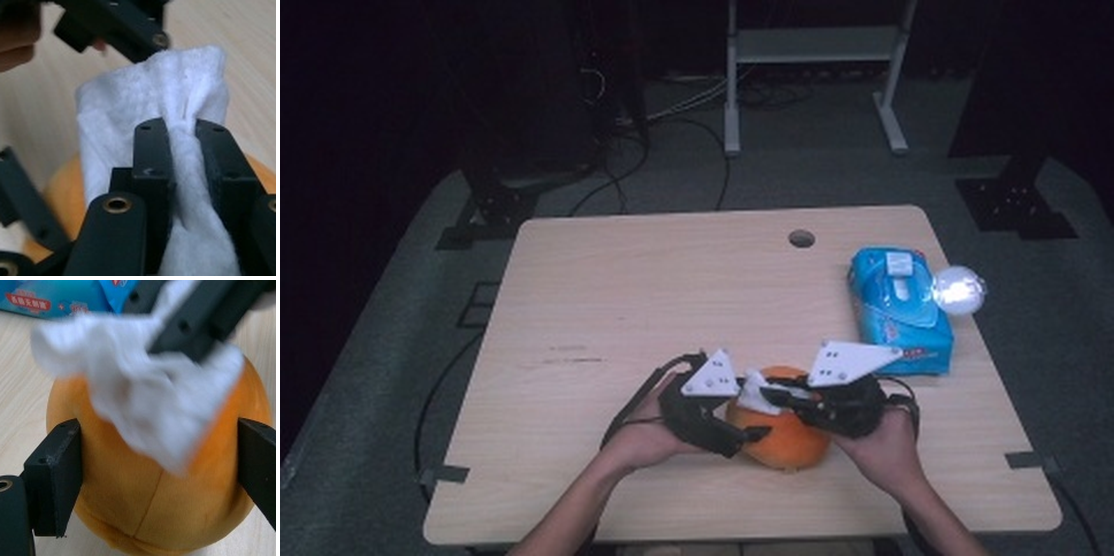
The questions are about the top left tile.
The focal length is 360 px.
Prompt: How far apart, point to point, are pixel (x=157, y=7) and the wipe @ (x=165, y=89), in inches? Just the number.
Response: 1.9

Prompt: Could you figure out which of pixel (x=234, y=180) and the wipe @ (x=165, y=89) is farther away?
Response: wipe @ (x=165, y=89)

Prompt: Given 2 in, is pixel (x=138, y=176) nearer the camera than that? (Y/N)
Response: N

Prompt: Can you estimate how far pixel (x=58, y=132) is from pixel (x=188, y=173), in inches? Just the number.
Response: 7.6

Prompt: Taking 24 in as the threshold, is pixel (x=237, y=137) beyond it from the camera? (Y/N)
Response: N

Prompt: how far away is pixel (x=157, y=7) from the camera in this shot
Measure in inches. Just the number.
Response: 5.8

